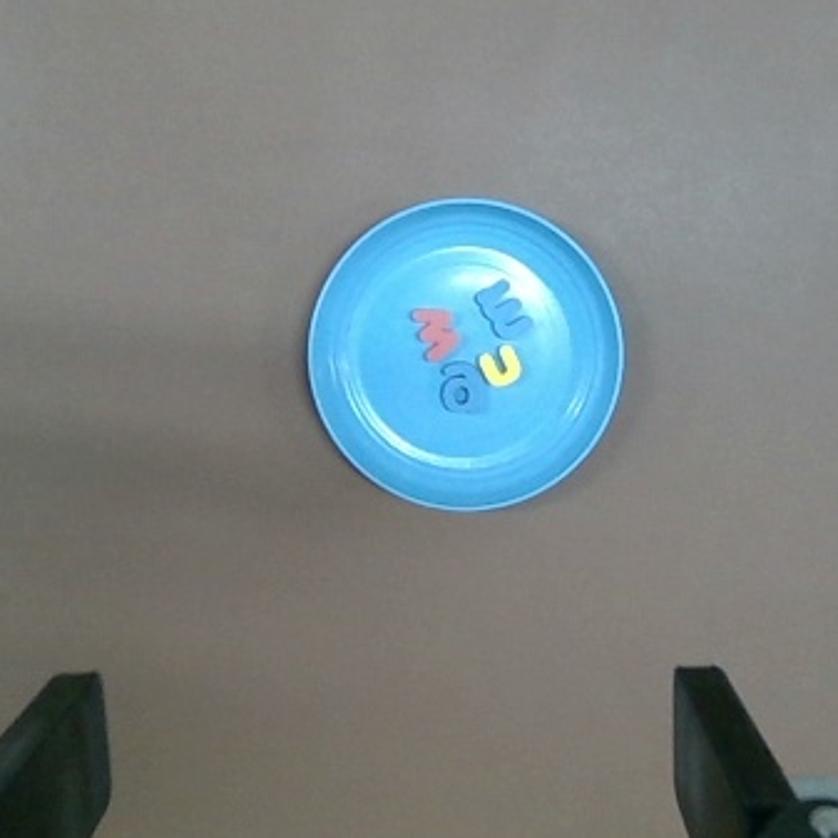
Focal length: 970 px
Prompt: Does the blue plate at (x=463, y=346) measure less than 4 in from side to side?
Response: nope

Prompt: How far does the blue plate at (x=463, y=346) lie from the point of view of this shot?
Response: 62.1 cm

